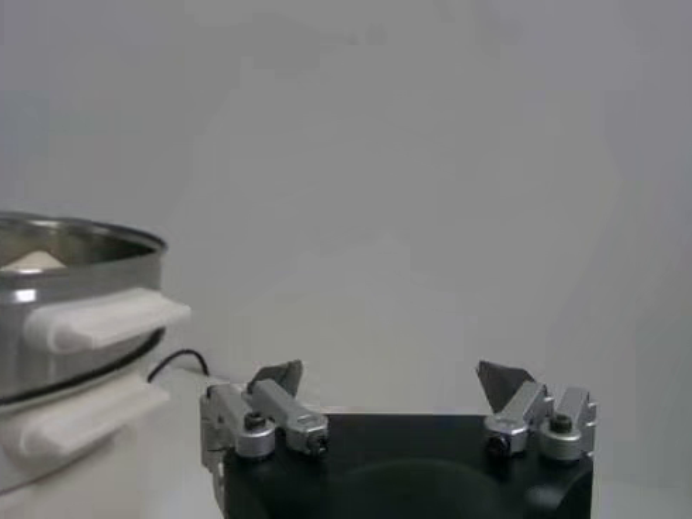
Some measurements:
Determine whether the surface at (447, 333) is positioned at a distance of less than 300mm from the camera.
Nope
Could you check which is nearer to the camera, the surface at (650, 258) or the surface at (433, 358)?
surface at (650, 258)
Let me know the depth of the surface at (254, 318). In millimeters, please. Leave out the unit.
637
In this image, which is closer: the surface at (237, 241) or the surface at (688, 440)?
surface at (688, 440)
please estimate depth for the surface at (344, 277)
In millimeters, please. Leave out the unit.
587
